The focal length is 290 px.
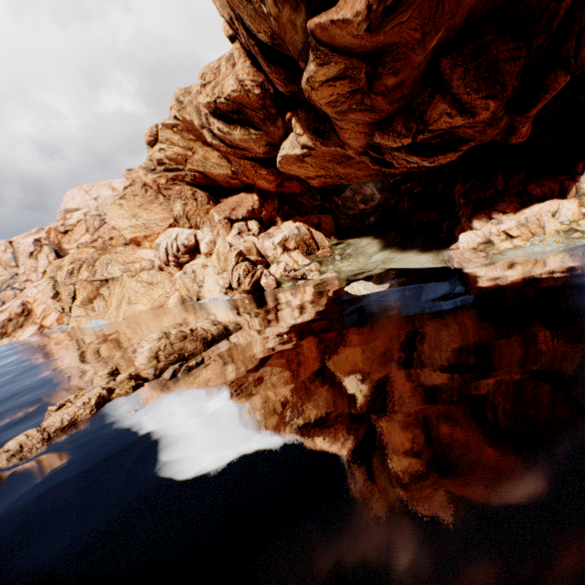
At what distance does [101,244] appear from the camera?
6812 cm

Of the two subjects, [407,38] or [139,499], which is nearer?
[139,499]

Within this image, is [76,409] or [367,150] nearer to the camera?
[76,409]

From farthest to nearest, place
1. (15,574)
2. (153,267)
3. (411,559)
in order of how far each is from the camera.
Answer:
(153,267) > (15,574) > (411,559)

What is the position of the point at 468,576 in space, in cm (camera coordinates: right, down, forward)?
(337, 543, 560)

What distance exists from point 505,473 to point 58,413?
20.8 metres

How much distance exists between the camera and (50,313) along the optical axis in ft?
216

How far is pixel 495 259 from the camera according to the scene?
27.0 m

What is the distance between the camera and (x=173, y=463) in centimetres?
1092

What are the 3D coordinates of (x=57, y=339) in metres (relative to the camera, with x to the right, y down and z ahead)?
(-39.23, 7.85, 48.75)

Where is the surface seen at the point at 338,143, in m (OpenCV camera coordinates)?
(5.35, -17.22, 33.91)

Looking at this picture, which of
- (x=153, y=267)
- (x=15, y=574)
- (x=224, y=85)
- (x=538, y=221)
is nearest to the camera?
(x=15, y=574)

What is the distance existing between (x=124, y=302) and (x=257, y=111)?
3973 centimetres

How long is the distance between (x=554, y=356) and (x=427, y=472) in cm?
766

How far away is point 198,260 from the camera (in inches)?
1978

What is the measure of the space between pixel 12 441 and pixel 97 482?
799 centimetres

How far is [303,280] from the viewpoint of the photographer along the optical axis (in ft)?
138

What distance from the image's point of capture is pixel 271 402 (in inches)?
522

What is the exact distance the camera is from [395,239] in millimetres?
42469

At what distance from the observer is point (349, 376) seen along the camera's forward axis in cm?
1373

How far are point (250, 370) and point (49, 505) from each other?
9.63 metres

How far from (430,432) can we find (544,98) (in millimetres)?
30317
